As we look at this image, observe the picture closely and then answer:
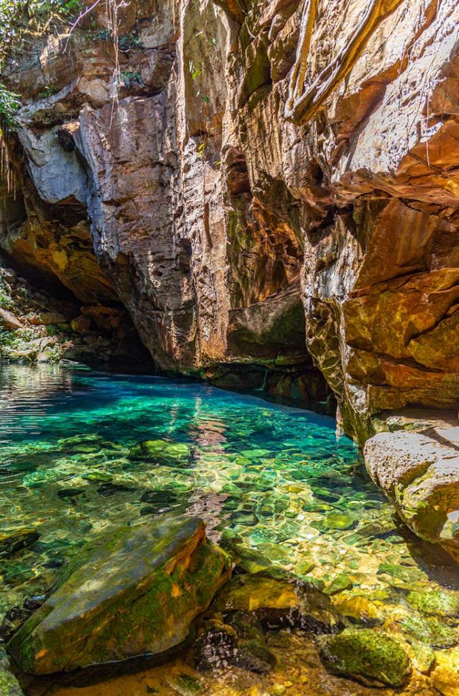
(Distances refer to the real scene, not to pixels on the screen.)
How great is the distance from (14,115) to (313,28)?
14181mm

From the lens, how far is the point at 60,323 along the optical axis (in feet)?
68.3

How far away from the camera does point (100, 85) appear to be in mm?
12875

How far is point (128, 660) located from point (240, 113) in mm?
7082

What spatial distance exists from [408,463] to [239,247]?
707cm

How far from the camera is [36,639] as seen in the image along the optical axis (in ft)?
6.21

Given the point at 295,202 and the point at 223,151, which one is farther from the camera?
the point at 223,151

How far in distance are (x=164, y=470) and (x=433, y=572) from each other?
2917 millimetres

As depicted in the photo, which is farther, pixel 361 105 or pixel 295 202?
pixel 295 202

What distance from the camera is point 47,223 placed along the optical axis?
16203 mm

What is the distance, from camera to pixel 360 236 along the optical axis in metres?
3.87

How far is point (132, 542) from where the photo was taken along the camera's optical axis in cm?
256

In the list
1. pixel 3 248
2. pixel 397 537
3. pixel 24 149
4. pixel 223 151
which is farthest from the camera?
pixel 3 248

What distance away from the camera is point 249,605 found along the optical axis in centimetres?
230

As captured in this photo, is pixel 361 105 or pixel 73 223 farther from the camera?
pixel 73 223

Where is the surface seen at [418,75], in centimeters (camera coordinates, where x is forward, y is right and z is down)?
(230, 109, -157)

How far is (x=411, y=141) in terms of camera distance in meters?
2.36

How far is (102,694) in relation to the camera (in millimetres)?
1754

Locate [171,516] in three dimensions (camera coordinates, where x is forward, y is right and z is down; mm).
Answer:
(3479, -502, 1463)

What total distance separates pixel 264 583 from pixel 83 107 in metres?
14.5

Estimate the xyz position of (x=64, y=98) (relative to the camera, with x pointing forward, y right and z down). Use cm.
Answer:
(1359, -561, -846)

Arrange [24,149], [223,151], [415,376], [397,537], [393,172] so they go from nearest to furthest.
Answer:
[393,172]
[397,537]
[415,376]
[223,151]
[24,149]

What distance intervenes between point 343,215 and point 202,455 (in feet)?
11.0
